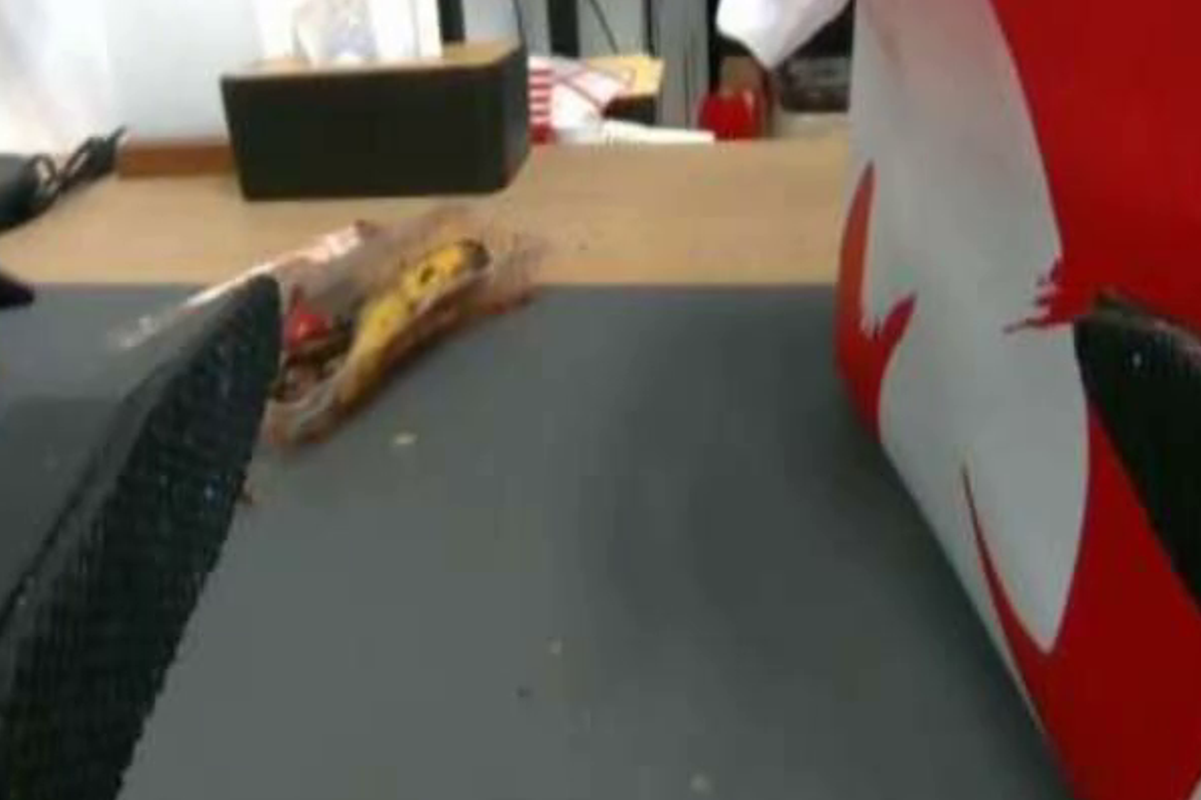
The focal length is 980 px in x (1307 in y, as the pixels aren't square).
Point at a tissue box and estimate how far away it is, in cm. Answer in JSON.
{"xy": [426, 127], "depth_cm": 74.8}
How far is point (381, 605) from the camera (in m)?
0.382
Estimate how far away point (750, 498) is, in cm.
41.5
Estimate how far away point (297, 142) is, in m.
0.770
